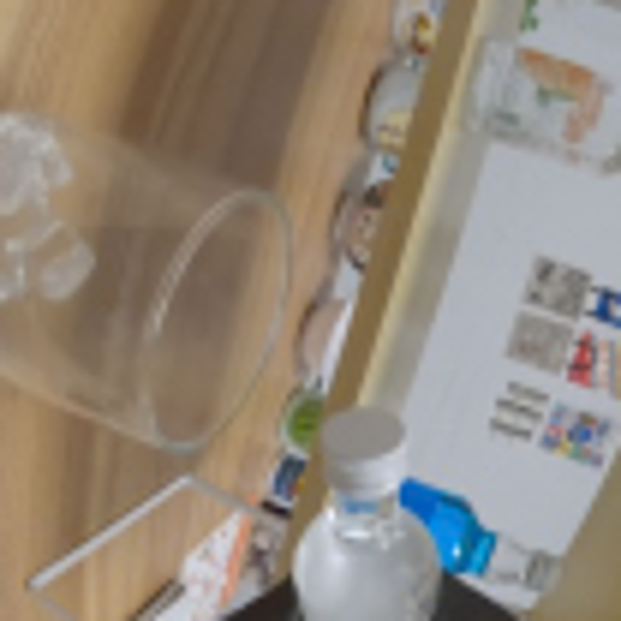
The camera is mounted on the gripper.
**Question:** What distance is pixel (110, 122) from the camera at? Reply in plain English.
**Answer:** It's 22.8 cm away.

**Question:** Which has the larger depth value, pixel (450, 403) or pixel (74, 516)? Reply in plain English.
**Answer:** It's pixel (450, 403).

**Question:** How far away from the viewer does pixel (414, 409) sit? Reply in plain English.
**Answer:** 202.5 cm, roughly.

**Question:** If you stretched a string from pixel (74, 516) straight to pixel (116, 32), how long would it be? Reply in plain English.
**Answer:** Approximately 28.4 cm.

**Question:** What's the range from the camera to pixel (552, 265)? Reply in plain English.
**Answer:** The camera is 178.6 cm from pixel (552, 265).

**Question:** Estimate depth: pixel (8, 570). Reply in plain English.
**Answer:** Looks like 23.9 cm.

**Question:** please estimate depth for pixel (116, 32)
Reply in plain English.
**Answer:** 20.5 cm or so.

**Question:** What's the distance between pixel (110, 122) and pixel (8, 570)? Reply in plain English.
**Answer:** approx 25.4 cm

